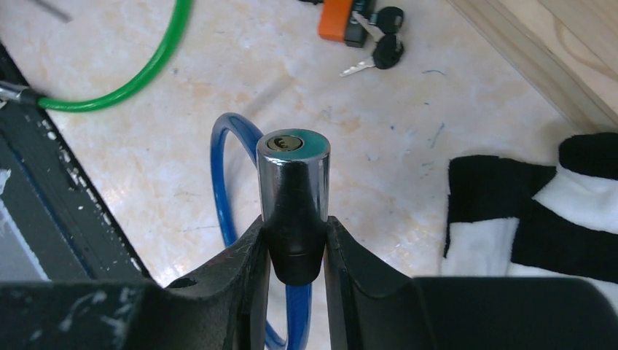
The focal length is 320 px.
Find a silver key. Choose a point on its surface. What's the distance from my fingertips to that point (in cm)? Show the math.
Where the fingertips would meet: at (300, 220), depth ≈ 14.9 cm
Silver key: at (366, 63), depth ≈ 28.5 cm
Ahead = object depth - fingertip depth = 28.5 - 14.9 = 13.6 cm
Right of the fingertips ≈ 5.6 cm
Down from the fingertips ≈ -12.3 cm
Distance = √(ahead² + right² + down²) = √(13.6² + 5.6² + (-12.3)²) = 19.2 cm
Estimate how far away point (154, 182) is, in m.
0.35
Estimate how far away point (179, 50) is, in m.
0.33
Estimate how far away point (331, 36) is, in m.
0.28
